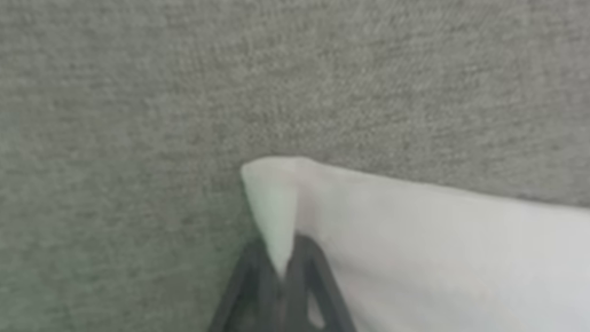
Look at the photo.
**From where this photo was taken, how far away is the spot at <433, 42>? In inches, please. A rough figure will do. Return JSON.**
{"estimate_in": 4}

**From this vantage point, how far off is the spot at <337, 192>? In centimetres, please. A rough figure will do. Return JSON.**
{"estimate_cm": 9}

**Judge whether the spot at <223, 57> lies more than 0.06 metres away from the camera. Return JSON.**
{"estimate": true}

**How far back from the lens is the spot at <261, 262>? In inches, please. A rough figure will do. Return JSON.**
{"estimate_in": 3}

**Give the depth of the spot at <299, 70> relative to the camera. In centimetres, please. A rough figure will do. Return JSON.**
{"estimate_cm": 9}

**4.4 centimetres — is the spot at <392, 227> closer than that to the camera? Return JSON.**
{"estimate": false}

